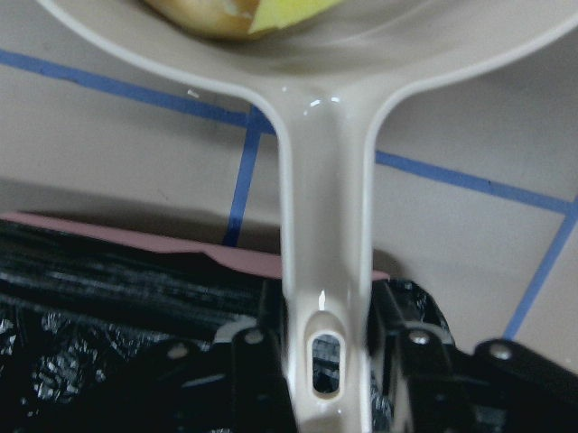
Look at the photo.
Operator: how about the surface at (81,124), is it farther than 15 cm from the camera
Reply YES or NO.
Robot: YES
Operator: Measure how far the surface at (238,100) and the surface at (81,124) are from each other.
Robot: 11.4 cm
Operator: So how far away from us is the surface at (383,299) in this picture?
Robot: 13.7 cm
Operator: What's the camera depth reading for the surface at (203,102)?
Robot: 29.1 cm
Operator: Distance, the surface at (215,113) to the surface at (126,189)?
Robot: 8.8 cm
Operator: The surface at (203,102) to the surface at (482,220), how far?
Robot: 21.9 cm
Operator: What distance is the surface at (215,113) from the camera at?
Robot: 29.3 cm
